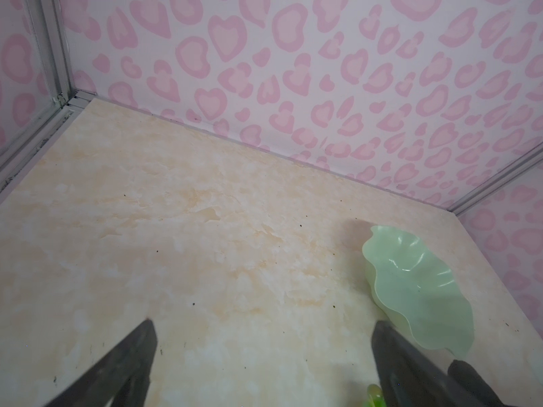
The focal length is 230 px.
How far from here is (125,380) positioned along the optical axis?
0.073m

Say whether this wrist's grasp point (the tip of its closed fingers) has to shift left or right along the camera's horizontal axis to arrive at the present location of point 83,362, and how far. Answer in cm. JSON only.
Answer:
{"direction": "left", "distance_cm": 19.0}

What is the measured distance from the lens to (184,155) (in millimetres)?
460

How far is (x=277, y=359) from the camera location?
1.009 ft

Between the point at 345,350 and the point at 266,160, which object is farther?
the point at 266,160

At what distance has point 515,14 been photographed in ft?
1.486

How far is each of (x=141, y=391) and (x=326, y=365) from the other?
0.317 meters

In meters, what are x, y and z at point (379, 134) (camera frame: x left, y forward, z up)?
(-0.287, 0.618, 0.173)

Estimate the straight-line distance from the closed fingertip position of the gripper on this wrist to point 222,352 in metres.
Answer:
0.236

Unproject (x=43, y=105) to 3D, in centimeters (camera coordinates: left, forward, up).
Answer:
(45.3, 43.6, 18.2)

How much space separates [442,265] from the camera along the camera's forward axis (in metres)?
0.485

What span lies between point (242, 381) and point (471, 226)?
0.919 metres

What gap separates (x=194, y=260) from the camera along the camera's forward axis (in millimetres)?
340

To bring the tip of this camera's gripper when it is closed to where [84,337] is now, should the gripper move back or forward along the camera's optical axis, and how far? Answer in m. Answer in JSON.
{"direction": "forward", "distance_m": 0.146}

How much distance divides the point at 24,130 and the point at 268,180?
462mm

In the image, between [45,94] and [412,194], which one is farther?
[412,194]

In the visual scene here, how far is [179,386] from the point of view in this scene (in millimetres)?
250

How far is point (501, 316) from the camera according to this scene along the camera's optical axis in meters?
0.570

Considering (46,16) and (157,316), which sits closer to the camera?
(157,316)

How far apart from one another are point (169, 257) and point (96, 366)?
0.915ft

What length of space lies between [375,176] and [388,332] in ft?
2.339

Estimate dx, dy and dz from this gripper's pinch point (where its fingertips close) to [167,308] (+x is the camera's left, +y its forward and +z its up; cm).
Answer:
(13.0, 19.4, -7.6)

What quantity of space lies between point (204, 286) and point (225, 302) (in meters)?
0.037

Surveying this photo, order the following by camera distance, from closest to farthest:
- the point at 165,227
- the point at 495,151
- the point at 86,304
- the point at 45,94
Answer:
the point at 86,304
the point at 165,227
the point at 45,94
the point at 495,151

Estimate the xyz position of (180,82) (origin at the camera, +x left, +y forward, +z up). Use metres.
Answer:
(0.197, 0.485, 0.243)

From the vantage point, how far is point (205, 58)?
458 mm

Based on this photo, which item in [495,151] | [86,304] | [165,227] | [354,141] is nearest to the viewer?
[86,304]
